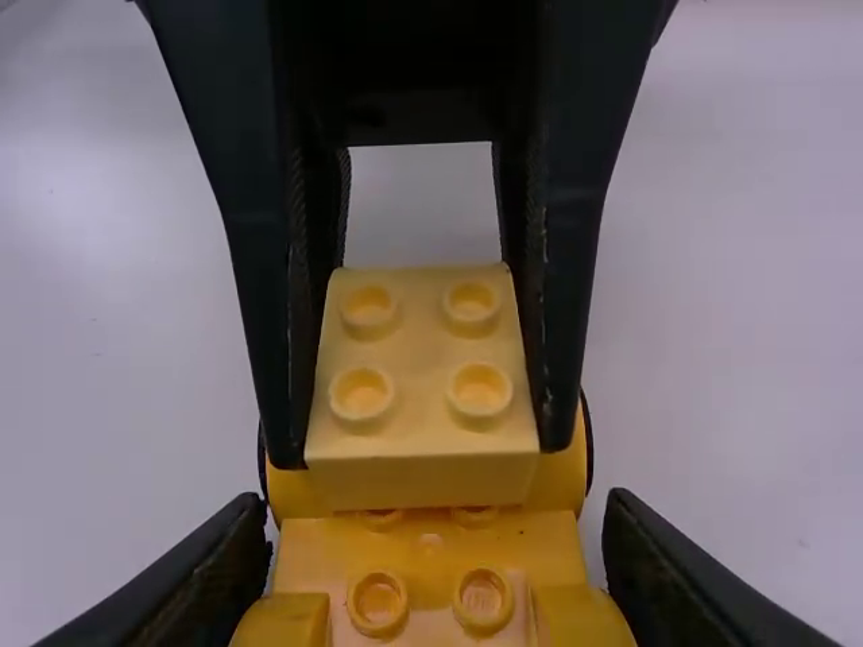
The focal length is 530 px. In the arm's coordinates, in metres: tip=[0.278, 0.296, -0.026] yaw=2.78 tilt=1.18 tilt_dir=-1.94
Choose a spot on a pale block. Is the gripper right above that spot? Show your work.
Pale block: at (421, 364)
Where the gripper would land: (437, 523)
Offset right in the image: about -0.002 m
Offset up in the image: about 0.013 m
Image right, in the arm's axes = (cos(yaw), sin(yaw)) = (cos(2.78), sin(2.78)) = (-0.935, 0.354)
Image up, in the arm's axes = (-sin(yaw), cos(yaw)) = (-0.354, -0.935)
Move = offset right * image right + offset up * image up = -0.002 * (-0.935, 0.354) + 0.013 * (-0.354, -0.935) = (-0.003, -0.013) m
Target = tip + move = (0.278, 0.296) + (-0.003, -0.013) = (0.275, 0.283) m
Length of the move = sqrt((-0.003)^2 + (-0.013)^2) = 0.013 m
Lined up (within 0.02 m)? 0.013 < 0.02, so yes
